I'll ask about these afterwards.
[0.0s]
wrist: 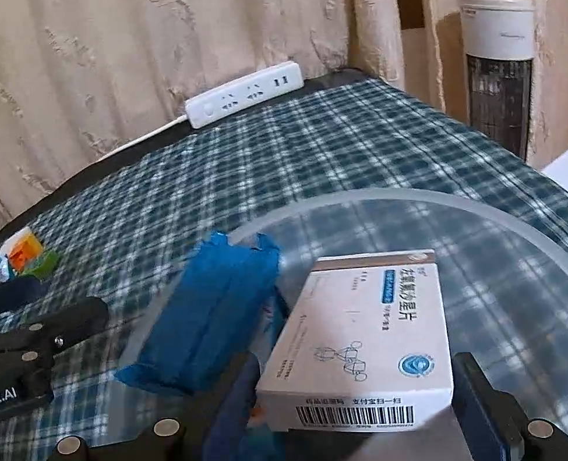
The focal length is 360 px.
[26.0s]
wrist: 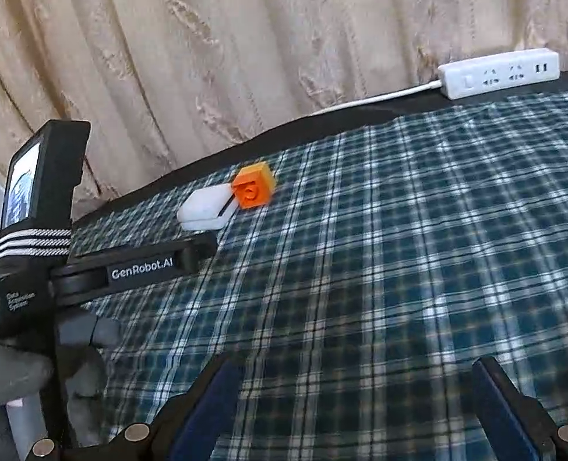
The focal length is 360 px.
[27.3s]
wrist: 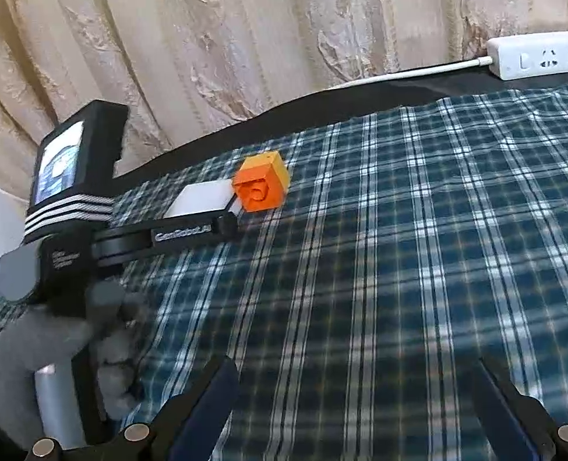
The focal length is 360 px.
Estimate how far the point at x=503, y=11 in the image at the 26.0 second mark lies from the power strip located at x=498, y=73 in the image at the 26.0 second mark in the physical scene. Approximately 9.5 centimeters
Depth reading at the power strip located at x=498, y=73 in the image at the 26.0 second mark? Approximately 38.4 centimeters
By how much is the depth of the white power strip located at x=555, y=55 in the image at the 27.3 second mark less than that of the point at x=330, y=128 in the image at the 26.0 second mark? 18.6 centimeters
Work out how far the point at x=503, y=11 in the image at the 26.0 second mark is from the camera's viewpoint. Approximately 35.2 centimeters
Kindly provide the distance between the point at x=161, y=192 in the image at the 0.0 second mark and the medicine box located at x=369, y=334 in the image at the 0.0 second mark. Approximately 32.5 centimeters
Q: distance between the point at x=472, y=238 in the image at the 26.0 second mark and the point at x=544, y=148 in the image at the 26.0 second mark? Approximately 14.3 centimeters
